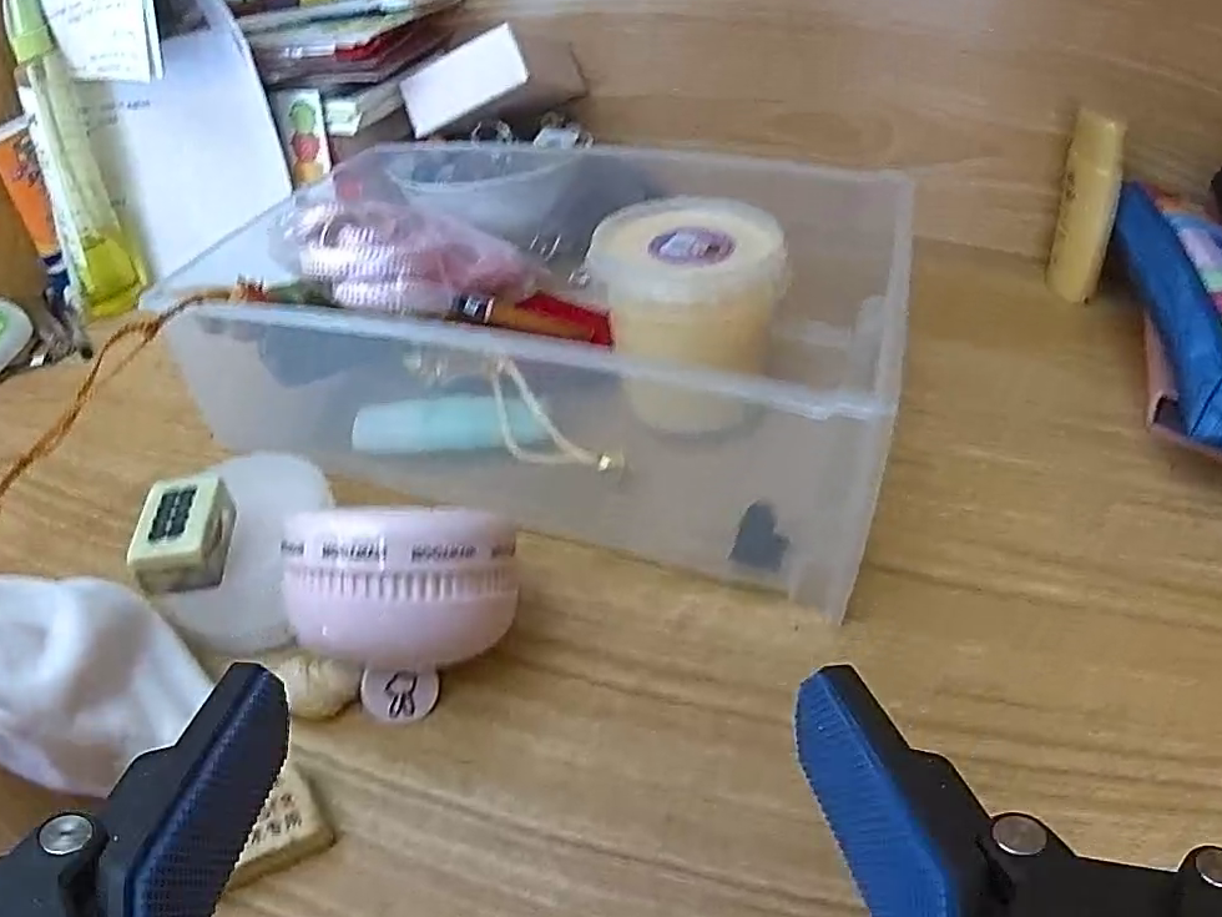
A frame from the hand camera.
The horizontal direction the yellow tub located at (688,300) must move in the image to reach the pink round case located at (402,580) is left.
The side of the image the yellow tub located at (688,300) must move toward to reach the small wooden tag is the left.
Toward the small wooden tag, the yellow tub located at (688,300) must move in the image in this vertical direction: down.
